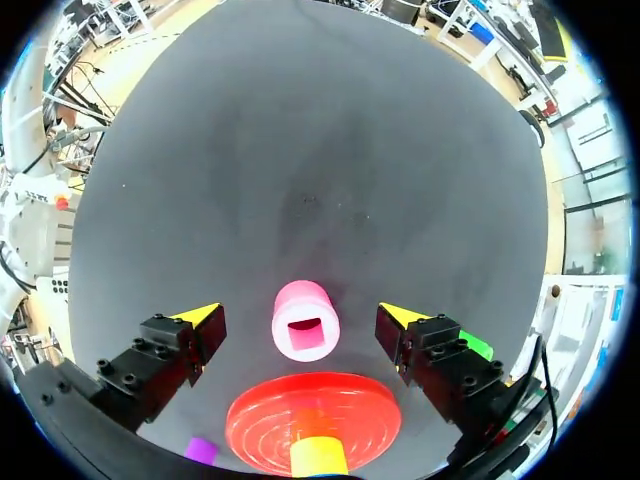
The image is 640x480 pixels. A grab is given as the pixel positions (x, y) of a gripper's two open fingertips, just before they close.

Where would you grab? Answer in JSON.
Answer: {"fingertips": [[259, 317], [347, 310]]}

